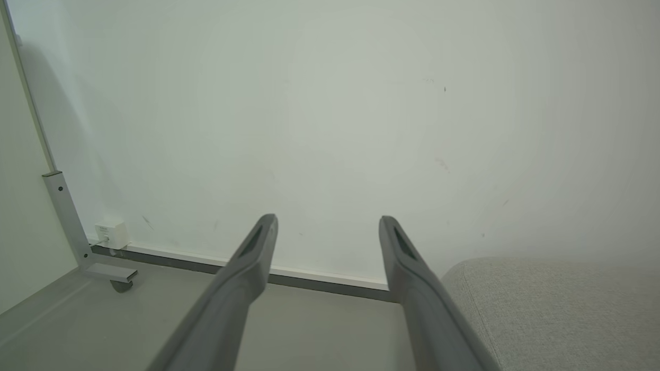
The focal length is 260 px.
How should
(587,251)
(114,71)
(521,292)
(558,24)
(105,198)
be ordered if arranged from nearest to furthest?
(521,292), (558,24), (587,251), (114,71), (105,198)

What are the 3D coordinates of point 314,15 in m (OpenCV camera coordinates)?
(-0.035, -0.362, 0.572)

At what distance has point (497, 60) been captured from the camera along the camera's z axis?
525 millimetres

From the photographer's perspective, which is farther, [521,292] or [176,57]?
[176,57]

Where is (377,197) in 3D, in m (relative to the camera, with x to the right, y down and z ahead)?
(0.121, 0.032, 0.666)

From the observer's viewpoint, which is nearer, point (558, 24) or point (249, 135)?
point (558, 24)

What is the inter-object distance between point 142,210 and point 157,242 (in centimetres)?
12.2

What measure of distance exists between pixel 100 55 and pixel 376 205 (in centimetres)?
84.7

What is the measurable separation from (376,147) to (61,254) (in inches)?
37.10

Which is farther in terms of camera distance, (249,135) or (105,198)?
(105,198)

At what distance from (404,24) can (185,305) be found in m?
0.919

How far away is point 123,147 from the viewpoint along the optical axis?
2.544ft

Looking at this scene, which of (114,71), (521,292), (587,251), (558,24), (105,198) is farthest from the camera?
(105,198)

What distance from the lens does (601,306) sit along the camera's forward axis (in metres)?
0.278

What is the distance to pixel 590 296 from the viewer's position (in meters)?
0.297

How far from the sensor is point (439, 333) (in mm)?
59

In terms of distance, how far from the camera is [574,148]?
0.539m

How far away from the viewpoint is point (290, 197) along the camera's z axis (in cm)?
71.7

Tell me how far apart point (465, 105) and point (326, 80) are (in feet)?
1.017

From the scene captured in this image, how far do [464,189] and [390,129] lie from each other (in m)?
0.230

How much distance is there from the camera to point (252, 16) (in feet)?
1.957

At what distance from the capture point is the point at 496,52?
52.2cm

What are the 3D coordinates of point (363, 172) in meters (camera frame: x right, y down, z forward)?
(0.080, -0.031, 0.654)
